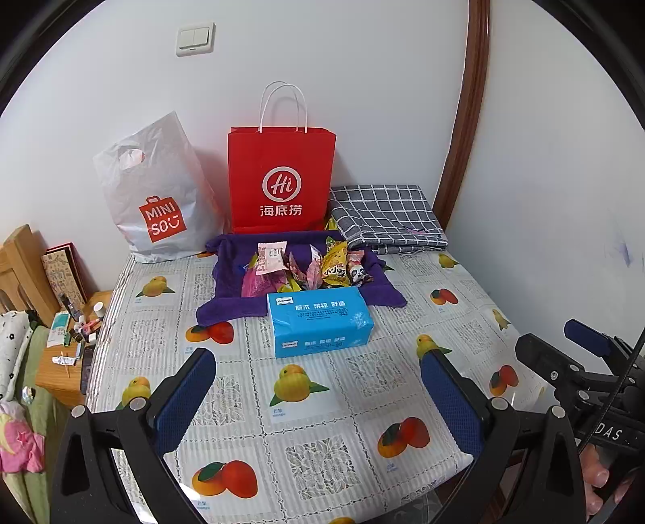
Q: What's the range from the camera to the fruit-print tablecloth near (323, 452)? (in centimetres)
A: I'd say 26.4 cm.
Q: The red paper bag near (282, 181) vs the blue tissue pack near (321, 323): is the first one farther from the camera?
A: Yes.
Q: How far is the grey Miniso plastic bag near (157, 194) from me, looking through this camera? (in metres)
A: It's 0.393 m away.
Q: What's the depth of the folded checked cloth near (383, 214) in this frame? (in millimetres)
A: 670 mm or so.
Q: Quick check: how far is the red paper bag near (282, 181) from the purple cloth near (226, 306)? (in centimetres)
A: Just about 28.9 cm.
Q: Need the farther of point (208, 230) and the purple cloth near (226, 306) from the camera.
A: Farther: point (208, 230)
